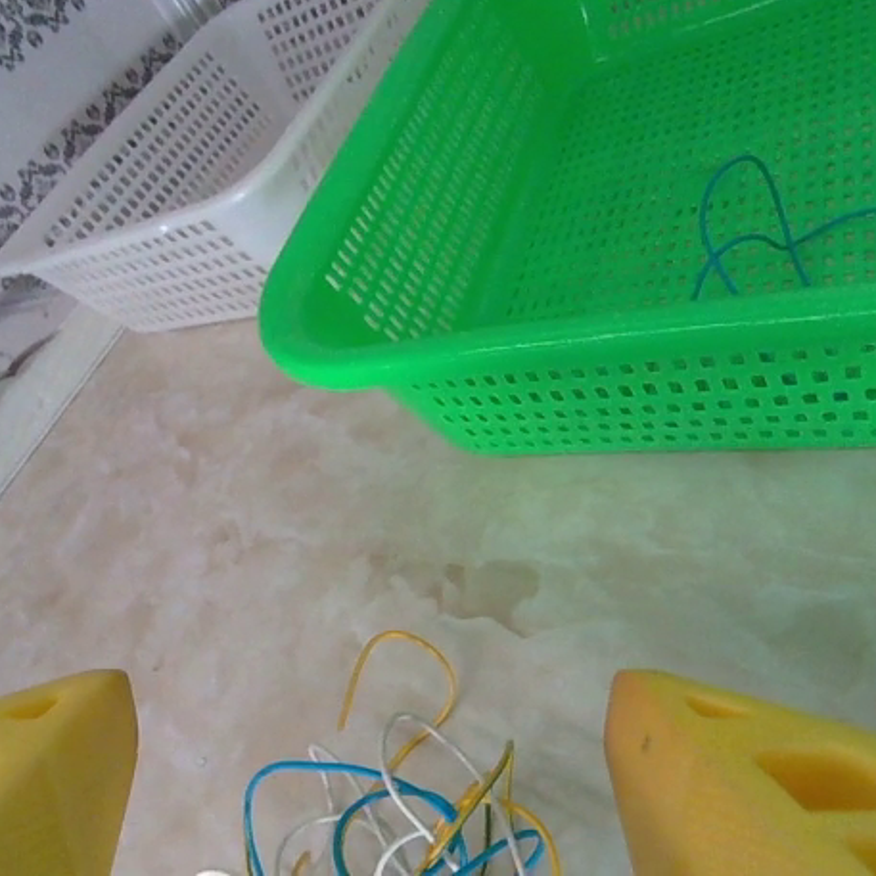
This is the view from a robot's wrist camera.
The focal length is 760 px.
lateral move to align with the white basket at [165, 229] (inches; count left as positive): 4
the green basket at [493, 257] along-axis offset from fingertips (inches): 12
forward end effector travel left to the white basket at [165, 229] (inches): 12
